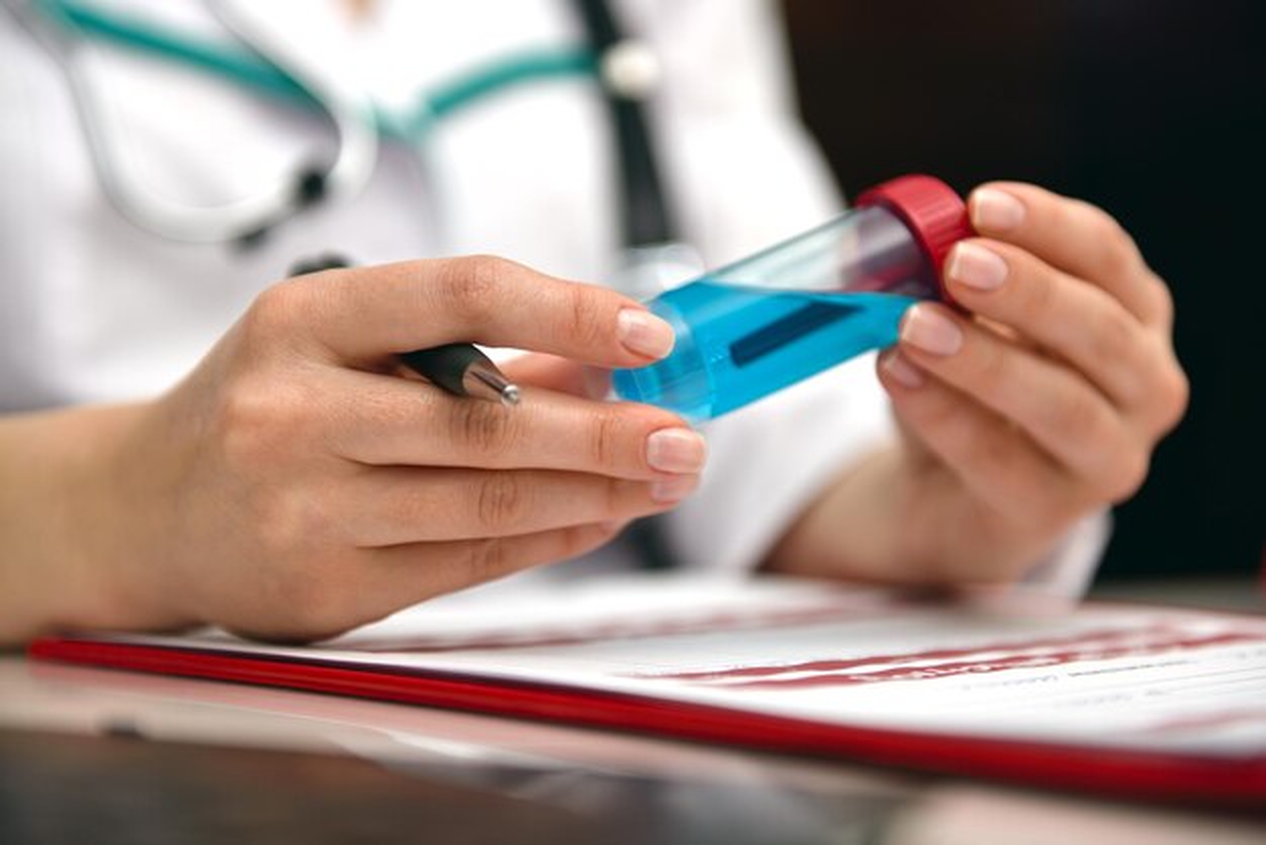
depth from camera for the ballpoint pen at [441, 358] 44.3 centimetres
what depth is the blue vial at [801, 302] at 48.2 centimetres
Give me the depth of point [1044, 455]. 55.9 centimetres
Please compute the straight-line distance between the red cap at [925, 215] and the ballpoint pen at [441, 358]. 13.0 centimetres
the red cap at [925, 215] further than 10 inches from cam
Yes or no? yes
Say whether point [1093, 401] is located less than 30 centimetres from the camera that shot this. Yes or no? no
